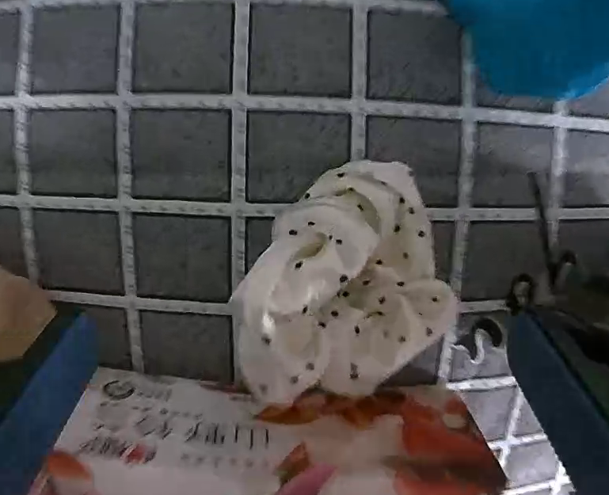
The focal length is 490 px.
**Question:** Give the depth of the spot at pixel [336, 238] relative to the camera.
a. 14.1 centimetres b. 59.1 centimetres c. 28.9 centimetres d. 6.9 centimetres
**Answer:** a

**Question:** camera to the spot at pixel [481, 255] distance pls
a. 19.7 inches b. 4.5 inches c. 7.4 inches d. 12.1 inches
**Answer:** c

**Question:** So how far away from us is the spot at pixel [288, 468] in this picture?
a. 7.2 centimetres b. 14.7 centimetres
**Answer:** b

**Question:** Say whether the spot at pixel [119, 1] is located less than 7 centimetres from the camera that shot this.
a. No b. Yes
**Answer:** a

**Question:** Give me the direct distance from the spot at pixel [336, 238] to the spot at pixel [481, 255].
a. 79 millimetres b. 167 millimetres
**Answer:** a

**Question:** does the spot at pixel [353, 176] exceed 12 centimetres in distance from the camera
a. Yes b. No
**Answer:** a

